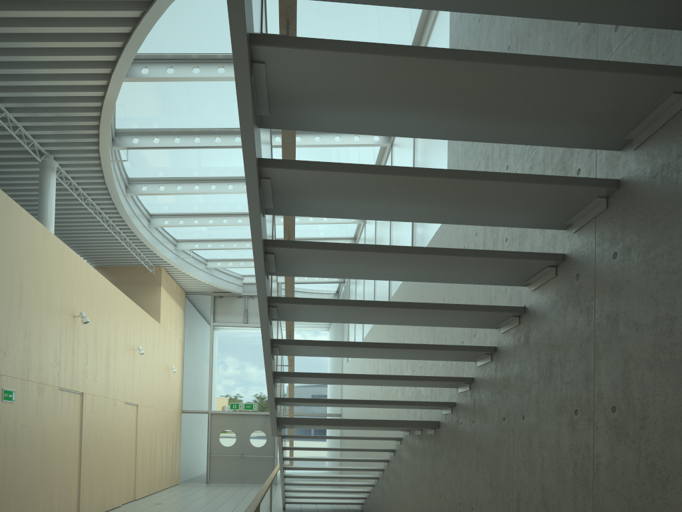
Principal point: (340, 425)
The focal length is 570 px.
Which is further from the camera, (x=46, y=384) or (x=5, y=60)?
(x=46, y=384)

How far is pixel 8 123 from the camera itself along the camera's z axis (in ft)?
23.2

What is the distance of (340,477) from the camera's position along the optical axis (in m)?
9.00

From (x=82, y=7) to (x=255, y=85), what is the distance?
469 centimetres

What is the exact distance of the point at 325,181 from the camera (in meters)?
2.38

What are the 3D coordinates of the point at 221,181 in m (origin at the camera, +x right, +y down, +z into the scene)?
(-2.14, -4.38, 10.15)

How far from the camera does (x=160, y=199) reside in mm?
10907

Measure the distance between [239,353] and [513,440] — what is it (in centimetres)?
1420

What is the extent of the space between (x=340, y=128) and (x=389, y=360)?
602 cm

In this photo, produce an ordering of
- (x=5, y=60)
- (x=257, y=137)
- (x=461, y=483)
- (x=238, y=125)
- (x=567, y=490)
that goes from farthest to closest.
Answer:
(x=238, y=125), (x=5, y=60), (x=461, y=483), (x=567, y=490), (x=257, y=137)

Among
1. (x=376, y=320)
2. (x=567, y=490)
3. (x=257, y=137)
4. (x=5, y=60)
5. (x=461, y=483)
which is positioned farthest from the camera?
(x=5, y=60)

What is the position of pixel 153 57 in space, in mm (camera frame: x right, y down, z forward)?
(-2215, -4342, 6685)

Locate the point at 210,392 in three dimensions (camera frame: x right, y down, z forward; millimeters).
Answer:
(-3859, -983, 16768)

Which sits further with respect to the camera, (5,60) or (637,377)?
(5,60)

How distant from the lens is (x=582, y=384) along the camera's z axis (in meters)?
2.66

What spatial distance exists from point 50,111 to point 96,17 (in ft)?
6.51

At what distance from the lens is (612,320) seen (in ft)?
7.94

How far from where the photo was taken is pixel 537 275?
309 cm

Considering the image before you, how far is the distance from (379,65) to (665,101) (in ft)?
3.43

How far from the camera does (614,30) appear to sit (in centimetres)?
246

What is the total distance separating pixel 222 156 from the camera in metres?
9.27

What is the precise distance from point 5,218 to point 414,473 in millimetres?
5489

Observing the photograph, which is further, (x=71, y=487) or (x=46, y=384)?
(x=71, y=487)
